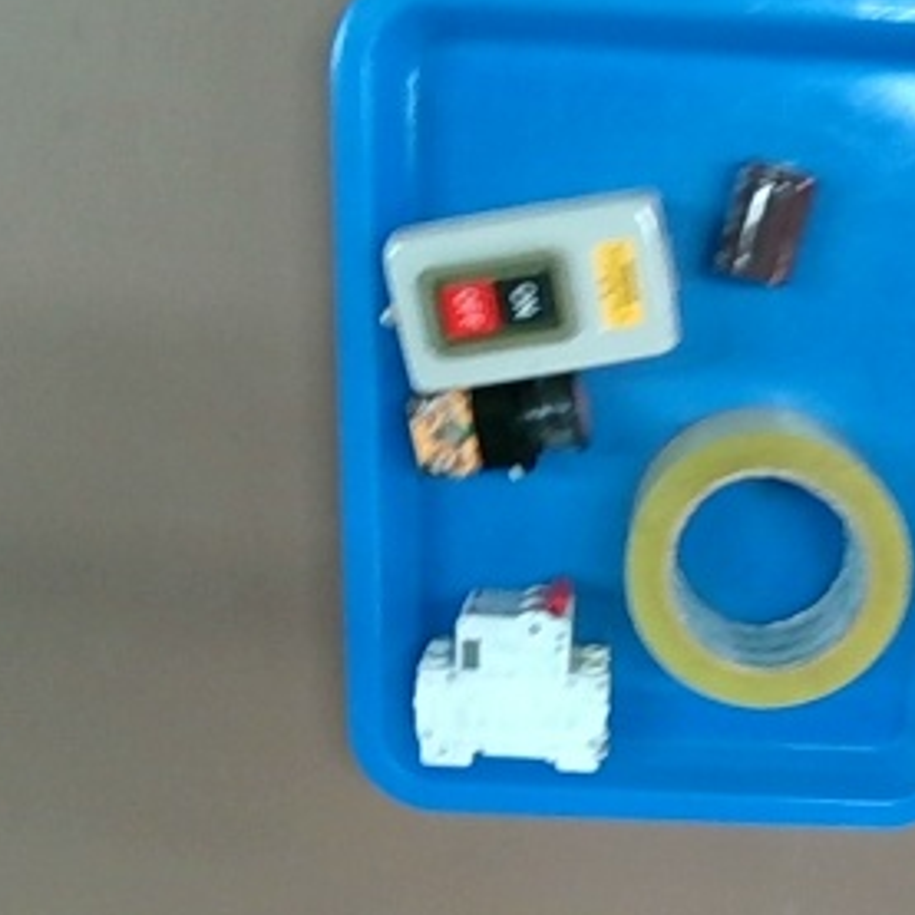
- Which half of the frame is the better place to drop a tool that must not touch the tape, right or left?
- left
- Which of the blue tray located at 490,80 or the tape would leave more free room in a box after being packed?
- the tape
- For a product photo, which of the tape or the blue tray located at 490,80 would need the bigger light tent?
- the blue tray
